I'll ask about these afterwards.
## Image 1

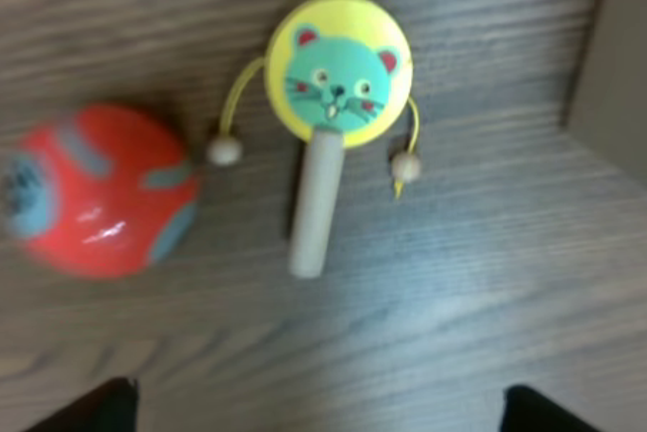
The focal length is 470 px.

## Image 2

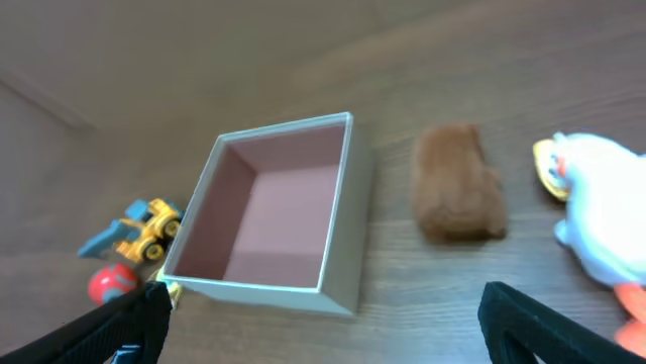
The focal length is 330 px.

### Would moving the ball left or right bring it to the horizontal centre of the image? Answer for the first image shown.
Right

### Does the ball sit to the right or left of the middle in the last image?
Left

